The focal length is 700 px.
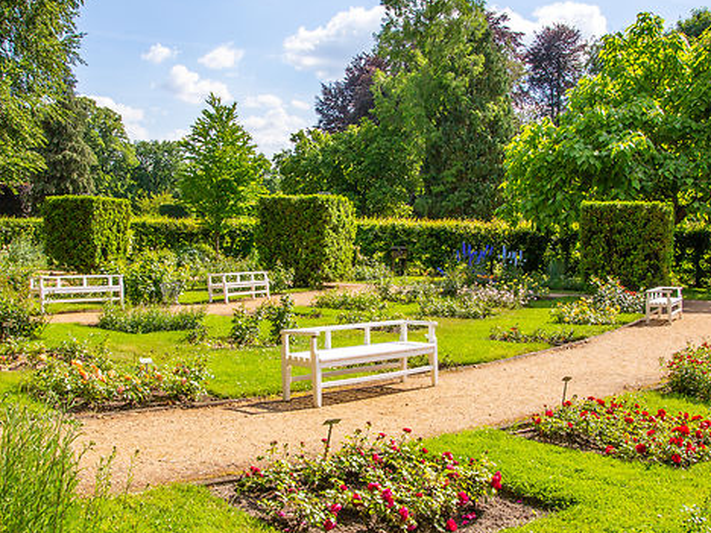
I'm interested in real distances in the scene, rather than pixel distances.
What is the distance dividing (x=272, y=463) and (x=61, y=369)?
3459 mm

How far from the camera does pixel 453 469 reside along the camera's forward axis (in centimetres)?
460

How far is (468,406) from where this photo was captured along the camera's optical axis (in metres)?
7.29

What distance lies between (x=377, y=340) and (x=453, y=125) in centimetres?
2840

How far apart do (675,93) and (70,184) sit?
33.2 meters

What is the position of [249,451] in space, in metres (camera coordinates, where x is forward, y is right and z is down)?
(5.63, -0.85, 1.50)

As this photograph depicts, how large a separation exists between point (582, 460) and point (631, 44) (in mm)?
17819

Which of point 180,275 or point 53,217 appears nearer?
point 180,275

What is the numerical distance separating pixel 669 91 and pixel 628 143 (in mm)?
3003

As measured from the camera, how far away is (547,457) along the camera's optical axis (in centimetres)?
539

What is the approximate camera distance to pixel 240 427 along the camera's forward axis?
6409mm

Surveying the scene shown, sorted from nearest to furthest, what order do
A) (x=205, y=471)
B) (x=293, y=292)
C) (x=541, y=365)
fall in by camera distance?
(x=205, y=471), (x=541, y=365), (x=293, y=292)

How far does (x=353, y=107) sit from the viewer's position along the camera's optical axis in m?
45.2

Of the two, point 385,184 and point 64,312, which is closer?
point 64,312

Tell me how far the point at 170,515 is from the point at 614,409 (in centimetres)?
384

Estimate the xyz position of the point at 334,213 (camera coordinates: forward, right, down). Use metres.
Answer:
(19.76, -0.57, -1.50)

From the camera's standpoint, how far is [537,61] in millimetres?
44837

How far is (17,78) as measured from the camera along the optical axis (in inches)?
1089

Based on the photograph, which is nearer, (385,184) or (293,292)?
(293,292)

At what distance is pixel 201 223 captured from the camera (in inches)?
1068

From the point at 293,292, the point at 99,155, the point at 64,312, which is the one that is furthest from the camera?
the point at 99,155

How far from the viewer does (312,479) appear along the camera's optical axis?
4716 millimetres

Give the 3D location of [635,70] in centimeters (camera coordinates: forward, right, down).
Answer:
(2022, 814, -569)
